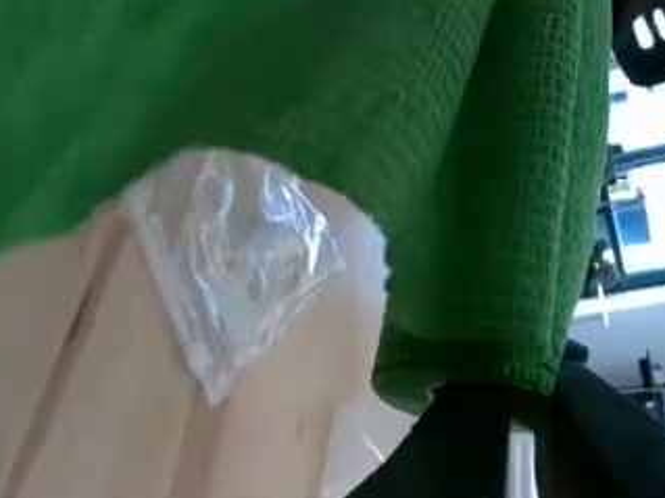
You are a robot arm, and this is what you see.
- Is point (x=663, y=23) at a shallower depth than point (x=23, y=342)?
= yes
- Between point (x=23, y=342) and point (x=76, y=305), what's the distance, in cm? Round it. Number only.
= 3
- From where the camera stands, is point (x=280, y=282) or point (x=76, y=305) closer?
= point (x=76, y=305)
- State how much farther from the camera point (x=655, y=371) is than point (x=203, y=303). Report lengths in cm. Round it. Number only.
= 294
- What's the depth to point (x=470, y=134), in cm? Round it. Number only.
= 10
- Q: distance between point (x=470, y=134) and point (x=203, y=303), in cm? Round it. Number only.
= 33
